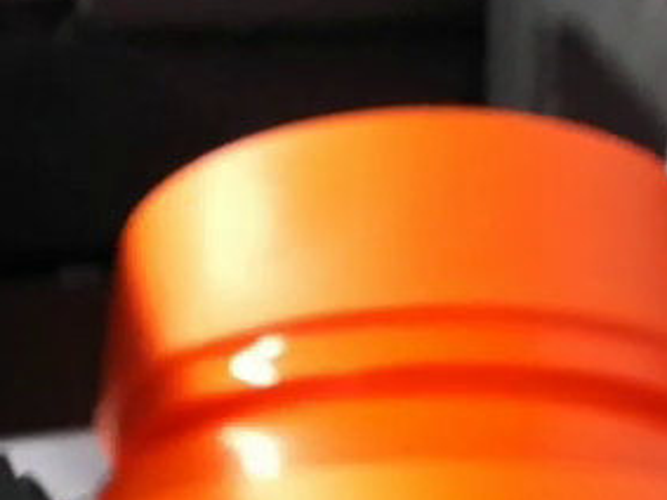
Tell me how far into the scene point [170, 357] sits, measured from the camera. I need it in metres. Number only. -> 0.076
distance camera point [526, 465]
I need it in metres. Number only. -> 0.066
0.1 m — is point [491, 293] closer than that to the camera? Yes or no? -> yes
